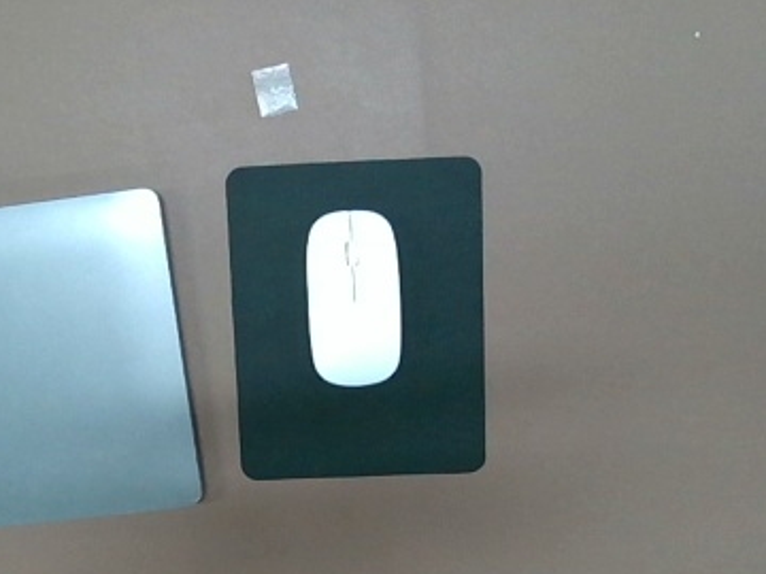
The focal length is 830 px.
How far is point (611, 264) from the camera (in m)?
0.528
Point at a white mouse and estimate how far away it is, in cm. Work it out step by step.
Position in the image: (350, 251)
Endpoints: (354, 211), (354, 385)
Apparent span = 385 − 211 = 174 px
Physical span ≈ 11.3 cm
Depth = focal length × physical span / apparent span = 830 × 11.3 / 174 = 53.9 cm
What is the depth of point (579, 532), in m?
0.552
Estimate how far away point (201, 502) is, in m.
0.557
